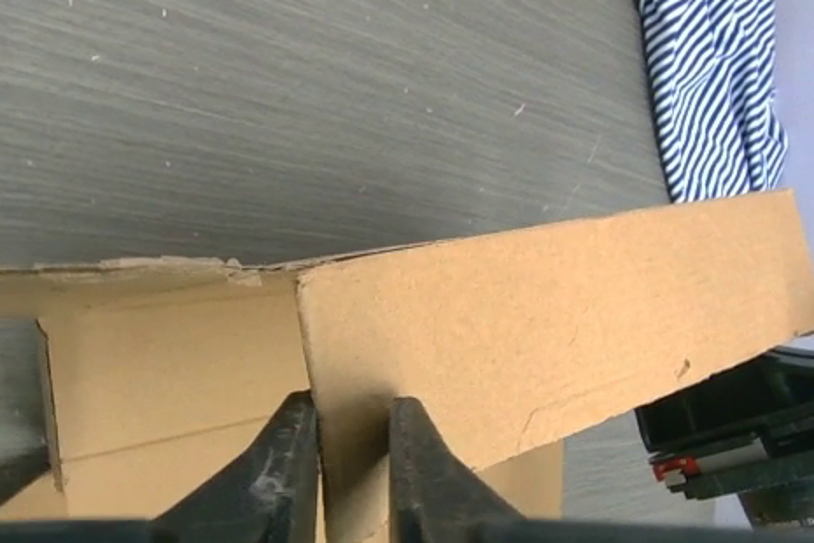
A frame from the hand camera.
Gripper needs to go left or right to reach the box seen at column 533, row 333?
right
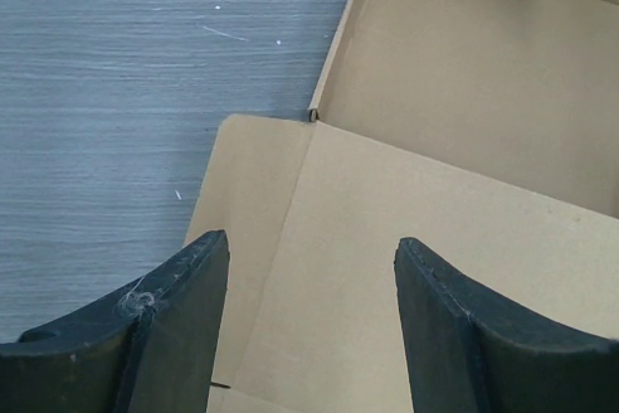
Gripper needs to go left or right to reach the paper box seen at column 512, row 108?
right
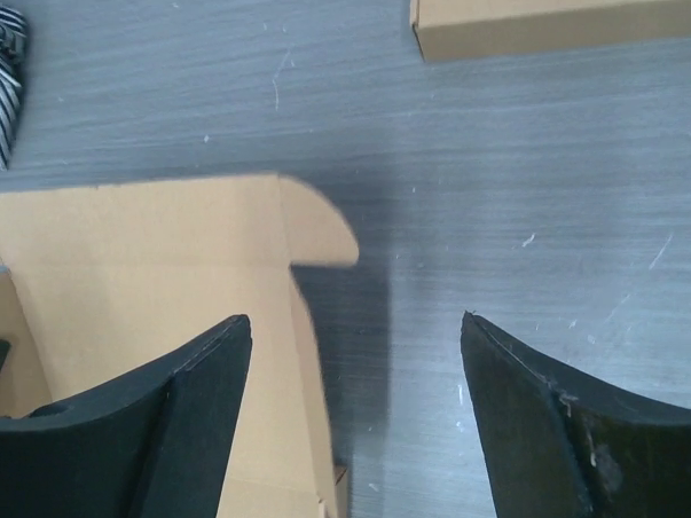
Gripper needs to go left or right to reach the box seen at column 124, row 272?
left
